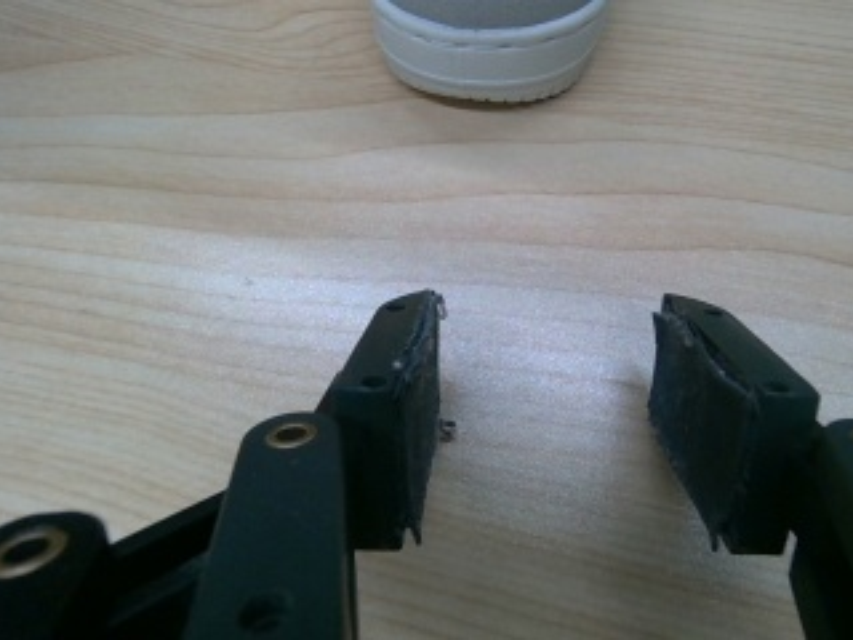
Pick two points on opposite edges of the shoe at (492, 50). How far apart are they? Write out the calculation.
Physical size ≈ 5.0 cm
Opposite edges: (382, 50), (593, 50)
Size in the image = 593 - 382 = 211 px
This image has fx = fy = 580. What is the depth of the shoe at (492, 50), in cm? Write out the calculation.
Distance from the camera = focal length * physical size / size in the image = 580 * 5.0 / 211 = 13.7 cm
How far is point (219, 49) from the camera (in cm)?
15.5
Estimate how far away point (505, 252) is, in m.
0.126
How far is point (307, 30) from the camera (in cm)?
15.9
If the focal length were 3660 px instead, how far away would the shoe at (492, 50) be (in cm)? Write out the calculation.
Distance from the camera = focal length * physical size / size in the image = 3660 * 5.0 / 211 = 86.7 cm
